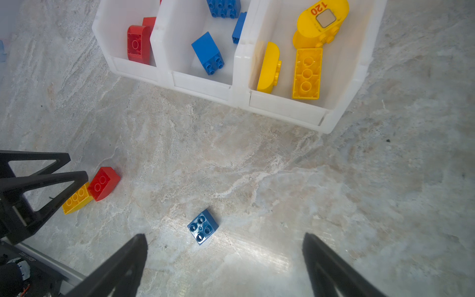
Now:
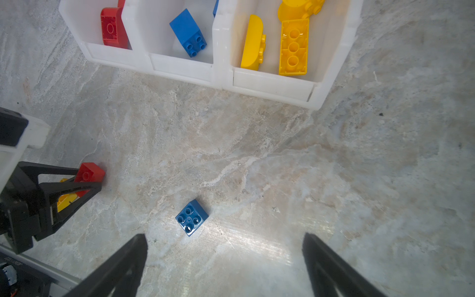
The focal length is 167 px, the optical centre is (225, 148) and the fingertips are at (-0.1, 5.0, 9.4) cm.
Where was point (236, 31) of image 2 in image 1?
[255, 58]
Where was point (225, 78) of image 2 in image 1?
[242, 98]
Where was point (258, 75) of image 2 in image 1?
[273, 98]
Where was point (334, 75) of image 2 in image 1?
[346, 105]
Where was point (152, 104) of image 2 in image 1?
[169, 116]
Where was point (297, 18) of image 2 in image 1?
[311, 47]
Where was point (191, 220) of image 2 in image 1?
[202, 229]
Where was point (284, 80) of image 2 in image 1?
[298, 105]
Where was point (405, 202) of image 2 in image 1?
[409, 226]
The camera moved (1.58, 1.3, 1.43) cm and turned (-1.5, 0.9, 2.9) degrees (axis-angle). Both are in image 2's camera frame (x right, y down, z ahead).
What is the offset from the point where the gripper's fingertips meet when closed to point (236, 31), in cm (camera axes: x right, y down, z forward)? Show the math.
Match in image 1: (255, 58)
Lens distortion: small
Corrected for the turn = (255, 58) rotated by (1.5, -0.9, -2.9) degrees = (248, 51)
Shift in y = 51 - 31 = 20 px
Pixels from centre = 51 - 148 = -97 px
Depth = (focal length × move down - pixels from centre × move ahead) / shift = (167 × 1.3 - (-97) × 1.43) / 20 = (217.1 - (-138.71)) / 20 = 355.81 / 20 = 17.8 cm
Right of the camera ≈ 1.2 cm
Down from the camera ≈ -11.7 cm
Offset = (right, down, depth) - fingertips = (1.2, -11.7, 17.8) - (-0.1, 5.0, 9.4) = (1.3, -16.7, 8.4) cm
Would closing now pinch that exact spot? no
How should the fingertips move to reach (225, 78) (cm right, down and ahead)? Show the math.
Match in image 1: (242, 98)
Lens distortion: small
Corrected for the turn = (242, 98) rotated by (1.5, -0.9, -2.9) degrees = (237, 93)
Shift in y = 93 - 78 = 15 px
Pixels from centre = 93 - 148 = -55 px
Depth = (focal length × move down - pixels from centre × move ahead) / shift = (167 × 1.3 - (-55) × 1.43) / 15 = (217.1 - (-78.65)) / 15 = 295.75 / 15 = 19.7 cm
Right of the camera ≈ -0.1 cm
Down from the camera ≈ -7.8 cm
Offset = (right, down, depth) - fingertips = (-0.1, -7.8, 19.7) - (-0.1, 5.0, 9.4) = (0.0, -12.8, 10.3) cm
Would closing now pinch that exact spot? no
